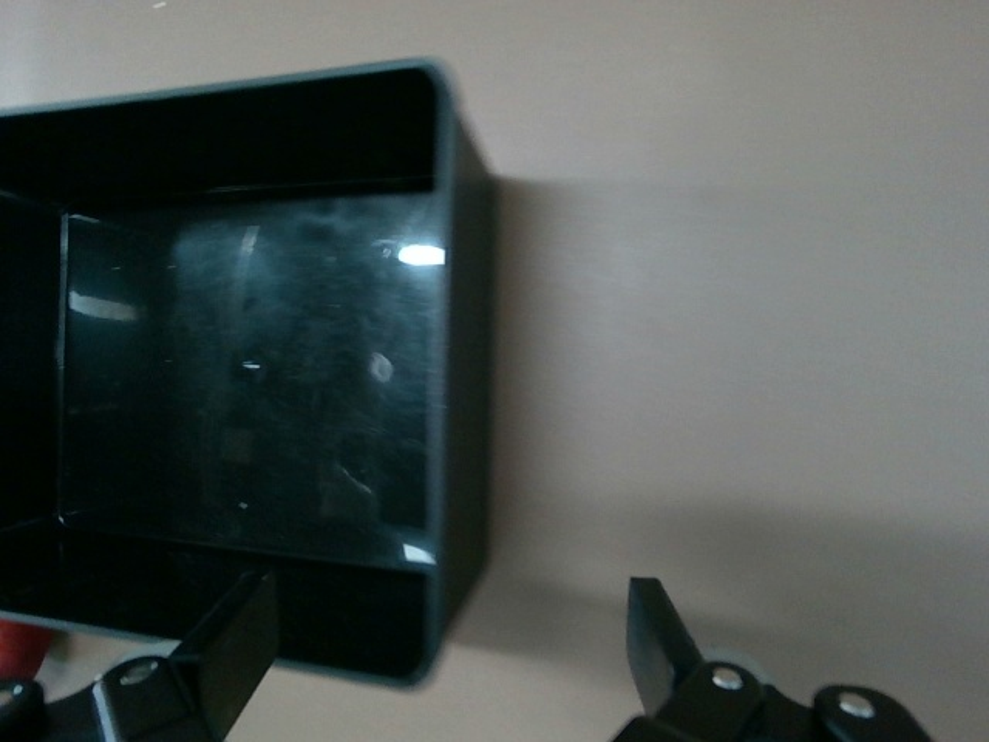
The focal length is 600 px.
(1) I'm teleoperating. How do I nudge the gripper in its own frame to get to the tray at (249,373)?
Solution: left: 5.6 inches, then up: 1.4 inches, then forward: 8.4 inches
